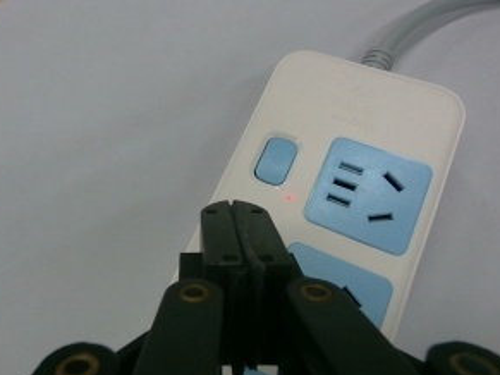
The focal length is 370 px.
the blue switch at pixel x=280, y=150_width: 1 centimetre
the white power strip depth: 13 centimetres
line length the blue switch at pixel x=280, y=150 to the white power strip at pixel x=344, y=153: 2 centimetres
